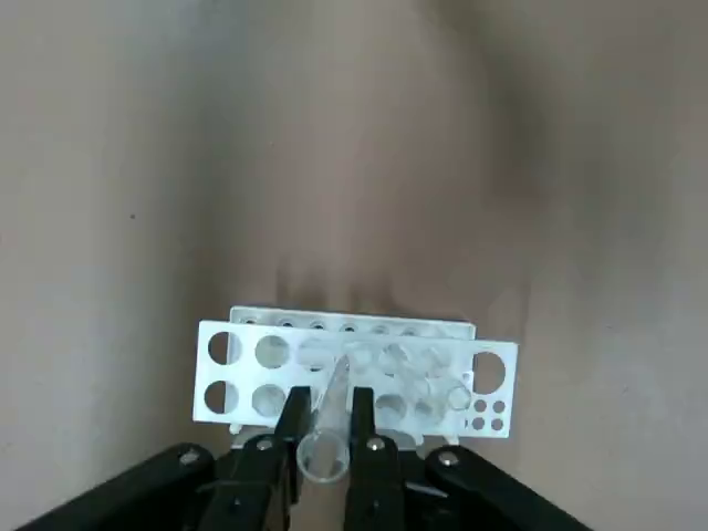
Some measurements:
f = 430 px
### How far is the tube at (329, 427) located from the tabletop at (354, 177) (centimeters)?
The distance is about 28.7 cm.

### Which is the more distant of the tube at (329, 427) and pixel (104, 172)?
Pixel (104, 172), by depth.

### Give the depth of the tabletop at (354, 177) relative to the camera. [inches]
15.3 in.

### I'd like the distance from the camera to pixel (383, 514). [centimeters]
Looks like 7.8 cm.

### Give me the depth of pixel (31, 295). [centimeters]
Estimated at 37.5 cm.

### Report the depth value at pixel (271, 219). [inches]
It's about 15.2 in away.

